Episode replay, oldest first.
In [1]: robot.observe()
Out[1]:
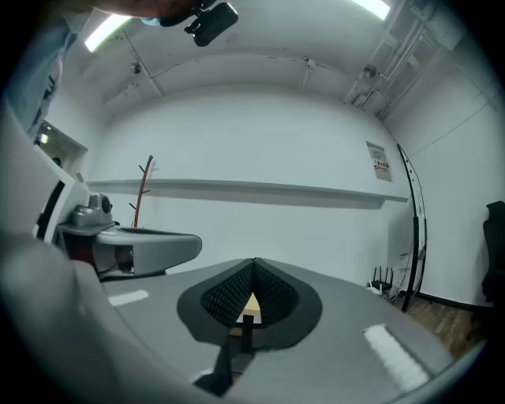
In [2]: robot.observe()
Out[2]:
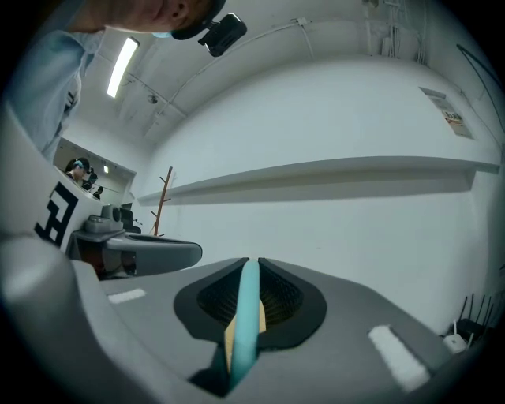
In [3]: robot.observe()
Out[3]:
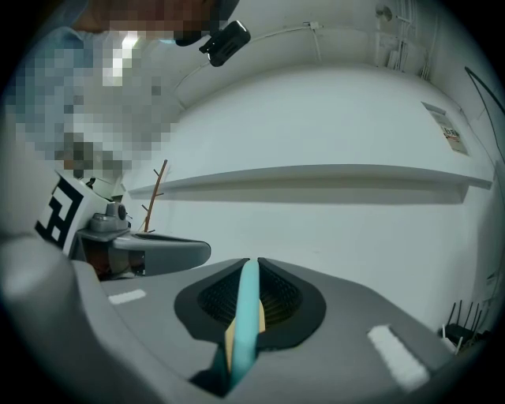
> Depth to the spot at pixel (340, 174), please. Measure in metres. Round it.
0.57 m
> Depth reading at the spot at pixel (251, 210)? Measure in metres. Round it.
0.77 m
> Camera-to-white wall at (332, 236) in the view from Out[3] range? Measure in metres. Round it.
0.53 m
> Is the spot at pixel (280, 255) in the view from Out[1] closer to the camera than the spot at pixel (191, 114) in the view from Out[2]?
Yes
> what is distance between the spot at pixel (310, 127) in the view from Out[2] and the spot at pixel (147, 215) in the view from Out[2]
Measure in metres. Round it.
2.73 m
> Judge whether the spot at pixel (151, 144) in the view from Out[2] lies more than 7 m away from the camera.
No
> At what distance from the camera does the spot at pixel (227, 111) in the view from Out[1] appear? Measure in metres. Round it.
1.24 m
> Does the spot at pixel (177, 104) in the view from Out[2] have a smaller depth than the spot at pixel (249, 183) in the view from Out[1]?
No
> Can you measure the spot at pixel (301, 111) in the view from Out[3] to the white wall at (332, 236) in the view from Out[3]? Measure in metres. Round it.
0.81 m
